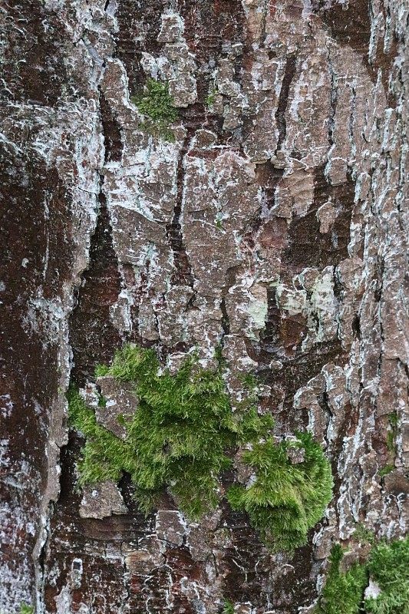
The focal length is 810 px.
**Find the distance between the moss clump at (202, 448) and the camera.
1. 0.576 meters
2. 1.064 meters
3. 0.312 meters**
1.

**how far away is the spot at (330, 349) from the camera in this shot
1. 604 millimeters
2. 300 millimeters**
1.

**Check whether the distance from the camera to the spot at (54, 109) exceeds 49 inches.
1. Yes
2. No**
2.

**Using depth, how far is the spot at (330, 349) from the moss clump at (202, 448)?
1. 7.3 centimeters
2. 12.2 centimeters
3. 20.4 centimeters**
2.

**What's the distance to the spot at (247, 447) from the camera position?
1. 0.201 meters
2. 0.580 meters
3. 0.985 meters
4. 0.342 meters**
2.

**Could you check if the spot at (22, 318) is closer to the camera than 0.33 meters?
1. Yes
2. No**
2.

